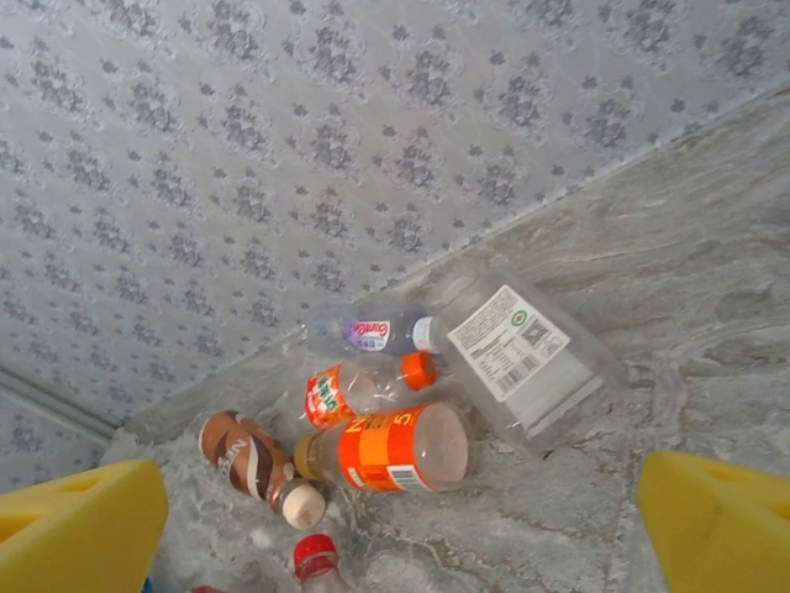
Q: What distance is the white label seen at 506,340 from the camera at? Reply in plain English.
A: The camera is 0.34 m from the white label seen at 506,340.
Q: Along the viewing direction, how far away is the brown-labelled bottle seen at 259,468? Reply in plain English.
A: About 0.42 m from the camera.
Q: Estimate the white label seen at 506,340's real width, not how big it looks in the image. Reply in plain English.
A: Probably around 0.06 m.
Q: Let me check the distance from the brown-labelled bottle seen at 259,468 to the white label seen at 506,340. Reply in plain English.
A: It comes to 0.25 m.
